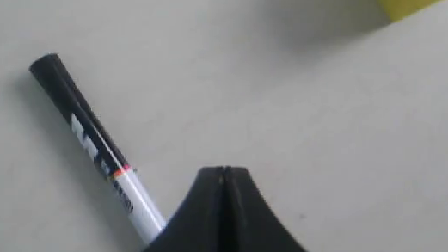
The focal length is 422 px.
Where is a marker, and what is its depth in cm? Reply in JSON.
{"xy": [96, 144], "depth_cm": 22.5}
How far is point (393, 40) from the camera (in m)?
0.26
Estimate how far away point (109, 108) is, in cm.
24.3
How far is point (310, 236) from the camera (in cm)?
24.9
